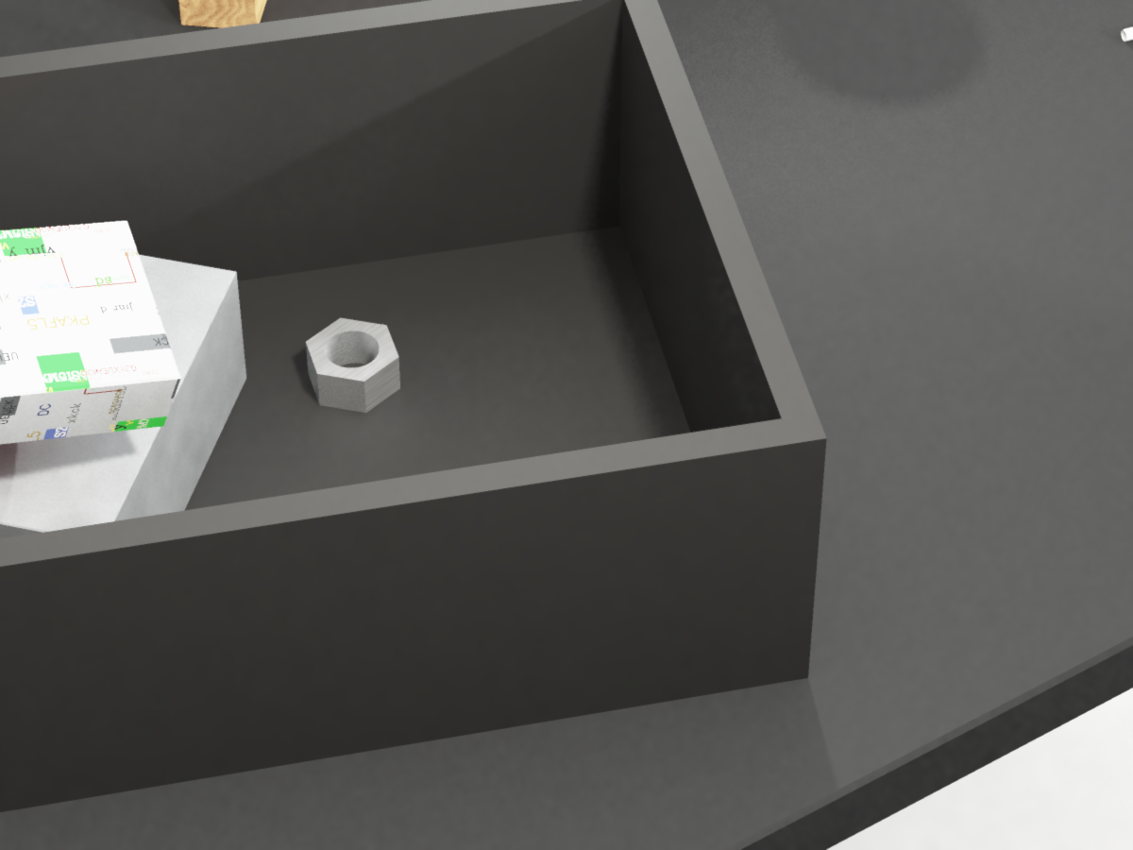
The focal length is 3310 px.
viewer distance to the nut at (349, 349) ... 128 cm
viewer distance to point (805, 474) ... 110 cm
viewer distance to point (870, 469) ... 125 cm
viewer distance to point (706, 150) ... 119 cm
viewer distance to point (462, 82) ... 127 cm
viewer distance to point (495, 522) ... 108 cm
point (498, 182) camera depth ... 131 cm
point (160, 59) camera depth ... 124 cm
